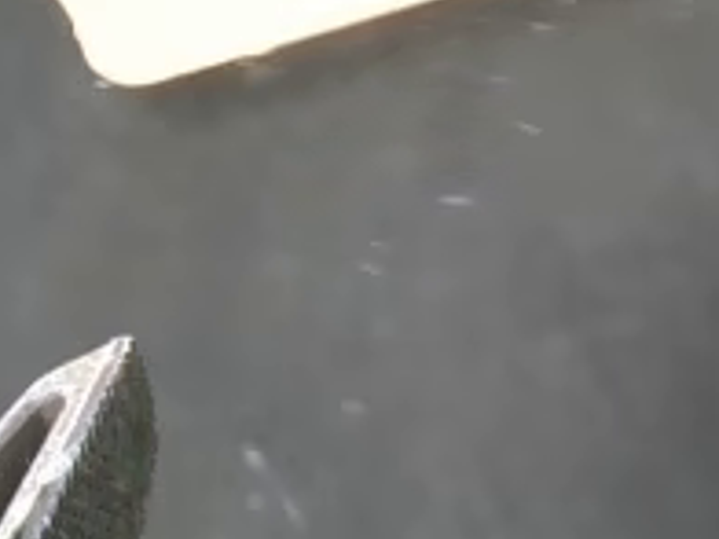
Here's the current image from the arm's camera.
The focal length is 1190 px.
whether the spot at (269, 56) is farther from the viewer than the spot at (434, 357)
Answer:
yes
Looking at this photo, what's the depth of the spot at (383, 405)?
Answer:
45.3 centimeters
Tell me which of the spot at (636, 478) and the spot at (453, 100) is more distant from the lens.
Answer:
the spot at (453, 100)
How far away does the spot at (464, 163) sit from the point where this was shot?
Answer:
49.7 centimeters
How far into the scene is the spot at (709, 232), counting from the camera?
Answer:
45.9 centimeters
